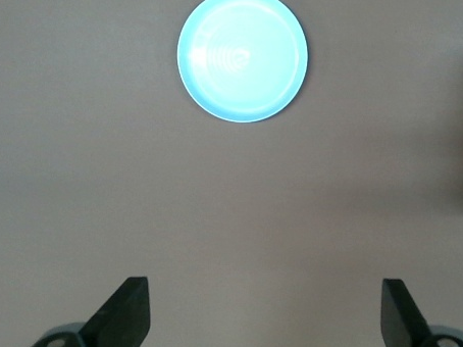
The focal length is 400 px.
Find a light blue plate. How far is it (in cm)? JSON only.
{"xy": [242, 45], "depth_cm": 56.9}
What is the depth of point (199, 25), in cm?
56.1
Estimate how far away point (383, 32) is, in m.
0.570
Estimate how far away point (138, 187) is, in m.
0.612
